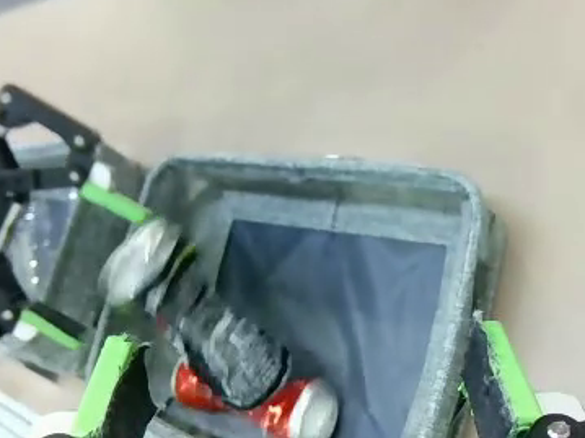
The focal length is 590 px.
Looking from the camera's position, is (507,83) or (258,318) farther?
(258,318)

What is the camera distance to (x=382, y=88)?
19.96 inches

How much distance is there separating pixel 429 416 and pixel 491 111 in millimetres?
246

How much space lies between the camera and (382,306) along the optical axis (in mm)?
438

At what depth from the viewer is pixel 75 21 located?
0.830 m

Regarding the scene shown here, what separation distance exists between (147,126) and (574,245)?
1.545 ft

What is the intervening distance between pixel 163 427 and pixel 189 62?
1.340 feet

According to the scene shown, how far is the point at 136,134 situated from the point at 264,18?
19.7 centimetres

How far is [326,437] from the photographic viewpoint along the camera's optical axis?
40.7cm

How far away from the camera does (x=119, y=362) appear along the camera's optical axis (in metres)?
0.127

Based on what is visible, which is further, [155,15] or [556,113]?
[155,15]

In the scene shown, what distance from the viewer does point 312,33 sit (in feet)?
1.874

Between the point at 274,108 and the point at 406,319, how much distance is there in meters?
0.249

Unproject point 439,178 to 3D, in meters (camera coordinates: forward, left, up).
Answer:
(0.366, -0.093, 0.025)

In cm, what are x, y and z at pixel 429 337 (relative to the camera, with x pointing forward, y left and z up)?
(41.2, -9.8, -8.5)

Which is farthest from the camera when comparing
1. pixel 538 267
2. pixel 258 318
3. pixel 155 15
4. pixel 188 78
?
pixel 155 15

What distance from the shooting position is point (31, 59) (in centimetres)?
86.8

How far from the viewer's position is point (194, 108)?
2.045ft

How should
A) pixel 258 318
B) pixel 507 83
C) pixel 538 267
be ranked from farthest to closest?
pixel 258 318
pixel 507 83
pixel 538 267

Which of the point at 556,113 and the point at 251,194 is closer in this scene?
the point at 556,113

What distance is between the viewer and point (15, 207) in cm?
29.8

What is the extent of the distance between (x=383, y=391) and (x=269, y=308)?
4.81 inches

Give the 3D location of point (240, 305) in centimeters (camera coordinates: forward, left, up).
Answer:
(50.3, 4.4, -7.4)
